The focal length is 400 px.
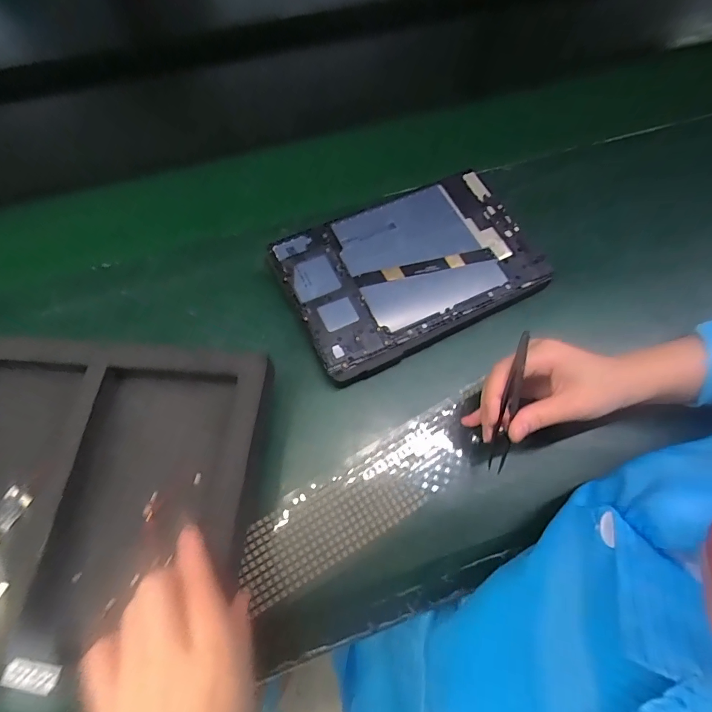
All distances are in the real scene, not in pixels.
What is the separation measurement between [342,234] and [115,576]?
330 millimetres

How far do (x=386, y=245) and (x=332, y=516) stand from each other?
259 millimetres

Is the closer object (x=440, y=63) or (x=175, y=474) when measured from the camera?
(x=175, y=474)

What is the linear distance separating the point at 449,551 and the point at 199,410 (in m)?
0.22

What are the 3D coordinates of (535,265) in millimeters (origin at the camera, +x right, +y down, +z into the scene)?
(176, -89, 395)

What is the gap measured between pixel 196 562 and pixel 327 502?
0.12 meters

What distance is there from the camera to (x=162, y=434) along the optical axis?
298mm

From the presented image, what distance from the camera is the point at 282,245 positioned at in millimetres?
396

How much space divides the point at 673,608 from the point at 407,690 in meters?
0.24

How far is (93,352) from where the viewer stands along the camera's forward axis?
30.5cm

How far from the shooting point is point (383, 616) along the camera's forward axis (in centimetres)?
30.4

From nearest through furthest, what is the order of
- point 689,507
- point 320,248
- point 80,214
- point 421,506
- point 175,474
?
point 689,507
point 175,474
point 421,506
point 320,248
point 80,214

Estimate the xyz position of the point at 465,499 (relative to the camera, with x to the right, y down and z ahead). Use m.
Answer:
(0.091, 0.119, 0.334)

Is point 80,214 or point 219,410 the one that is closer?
point 219,410

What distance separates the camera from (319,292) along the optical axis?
14.85 inches

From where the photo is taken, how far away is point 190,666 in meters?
0.19

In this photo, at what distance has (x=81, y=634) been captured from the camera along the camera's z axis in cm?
24.2

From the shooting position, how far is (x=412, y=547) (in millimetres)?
319

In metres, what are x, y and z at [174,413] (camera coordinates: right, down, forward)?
(-0.135, 0.043, 0.301)

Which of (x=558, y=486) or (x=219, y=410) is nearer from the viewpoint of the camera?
(x=219, y=410)

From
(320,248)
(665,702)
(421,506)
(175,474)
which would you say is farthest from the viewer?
(320,248)

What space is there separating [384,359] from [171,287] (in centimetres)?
22.6

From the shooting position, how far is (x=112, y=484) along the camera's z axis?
288 mm
